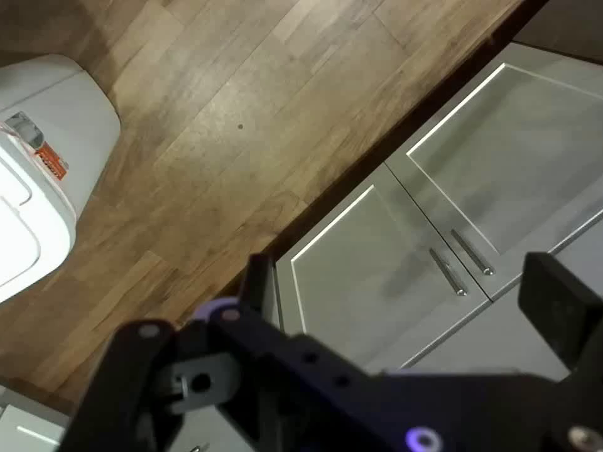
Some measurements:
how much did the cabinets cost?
i can't tell the price of the cabinets from a photo.
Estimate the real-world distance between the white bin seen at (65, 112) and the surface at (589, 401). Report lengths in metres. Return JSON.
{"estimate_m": 1.00}
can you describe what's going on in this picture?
it's a tilted view looking down at a wood-look floor, with pale cabinets that have metal handles on the right. a white bin-like container with an orange and white label sits at the left edge. the dark parts of the gripper fill much of the bottom of the view.
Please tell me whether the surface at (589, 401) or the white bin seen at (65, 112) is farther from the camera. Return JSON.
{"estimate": "white bin seen at (65, 112)"}
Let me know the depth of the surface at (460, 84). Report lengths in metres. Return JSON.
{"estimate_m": 1.27}
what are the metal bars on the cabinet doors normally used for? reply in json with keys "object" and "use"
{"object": "cabinet handles", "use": "pulling the doors open and pushing them closed"}
